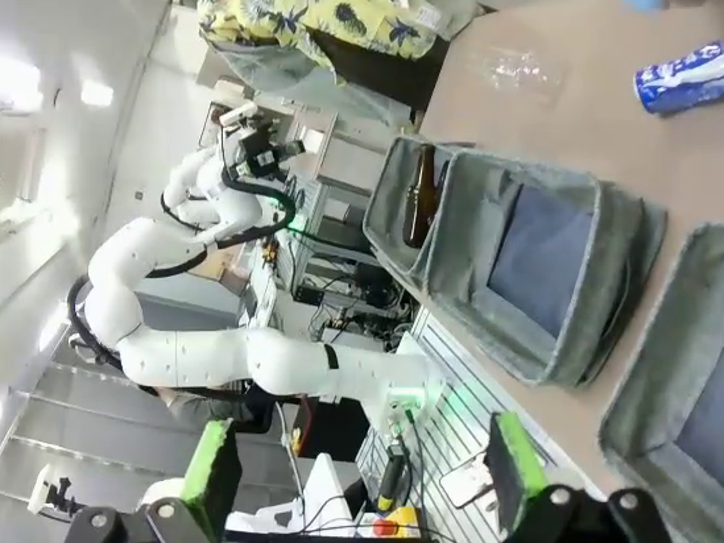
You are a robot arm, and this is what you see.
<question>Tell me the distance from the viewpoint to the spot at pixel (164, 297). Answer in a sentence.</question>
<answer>The distance from the camera to the spot at pixel (164, 297) comes out to 612.2 cm.</answer>
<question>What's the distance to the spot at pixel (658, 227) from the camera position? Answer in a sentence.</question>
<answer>Looking through the camera, the spot at pixel (658, 227) is about 42.4 cm away.</answer>
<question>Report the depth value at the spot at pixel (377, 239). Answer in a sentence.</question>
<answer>The estimated depth of the spot at pixel (377, 239) from the camera is 95.2 cm.</answer>
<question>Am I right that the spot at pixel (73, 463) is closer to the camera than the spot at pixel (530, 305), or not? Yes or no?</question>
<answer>No.</answer>
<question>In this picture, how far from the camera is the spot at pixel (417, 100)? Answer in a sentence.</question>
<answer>The spot at pixel (417, 100) has a depth from the camera of 118.5 cm.</answer>
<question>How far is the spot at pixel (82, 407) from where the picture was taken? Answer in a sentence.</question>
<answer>The spot at pixel (82, 407) lies at roughly 377.2 cm from the camera.</answer>
